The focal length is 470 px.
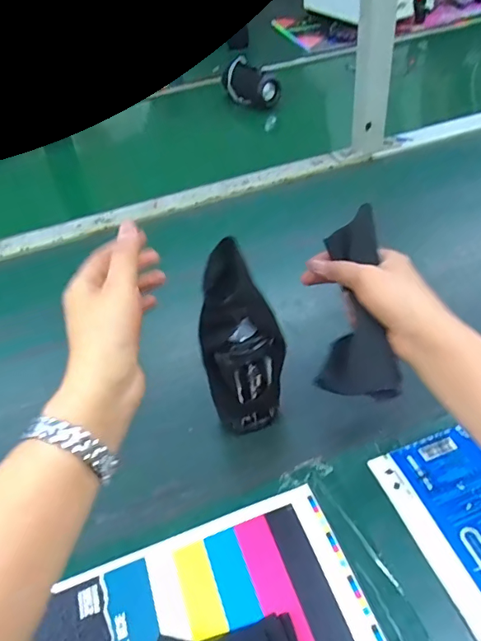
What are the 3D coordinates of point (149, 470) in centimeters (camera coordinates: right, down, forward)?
(-8.6, 14.2, 44.8)

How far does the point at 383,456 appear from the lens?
1.404 ft

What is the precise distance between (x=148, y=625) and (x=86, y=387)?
7.82 inches

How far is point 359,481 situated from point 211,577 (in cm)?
14.7

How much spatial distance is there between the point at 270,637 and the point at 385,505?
14.2 cm

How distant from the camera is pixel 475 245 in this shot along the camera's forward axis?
61.0 cm

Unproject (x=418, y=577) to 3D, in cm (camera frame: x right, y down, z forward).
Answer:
(13.4, 19.3, 35.5)

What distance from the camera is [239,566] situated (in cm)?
37.2

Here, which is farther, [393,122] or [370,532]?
[393,122]

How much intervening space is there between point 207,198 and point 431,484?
0.537m

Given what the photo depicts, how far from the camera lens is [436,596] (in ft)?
1.133

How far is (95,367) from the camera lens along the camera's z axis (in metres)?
0.291

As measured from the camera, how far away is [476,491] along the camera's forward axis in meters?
0.395

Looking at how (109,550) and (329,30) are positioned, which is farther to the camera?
(329,30)

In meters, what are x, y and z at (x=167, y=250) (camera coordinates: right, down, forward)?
(-0.115, -0.111, 0.743)

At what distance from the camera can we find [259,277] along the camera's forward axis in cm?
76.8

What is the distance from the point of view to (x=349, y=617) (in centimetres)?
34.0

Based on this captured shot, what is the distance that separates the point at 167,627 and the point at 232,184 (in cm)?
62.4

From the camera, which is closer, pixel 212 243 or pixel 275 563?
pixel 275 563

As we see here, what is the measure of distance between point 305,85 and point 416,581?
1.351 meters

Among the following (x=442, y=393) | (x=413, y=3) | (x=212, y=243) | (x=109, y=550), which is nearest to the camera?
(x=442, y=393)

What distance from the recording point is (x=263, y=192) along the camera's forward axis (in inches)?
29.76

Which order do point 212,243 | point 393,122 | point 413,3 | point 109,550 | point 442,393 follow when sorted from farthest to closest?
1. point 393,122
2. point 413,3
3. point 212,243
4. point 109,550
5. point 442,393
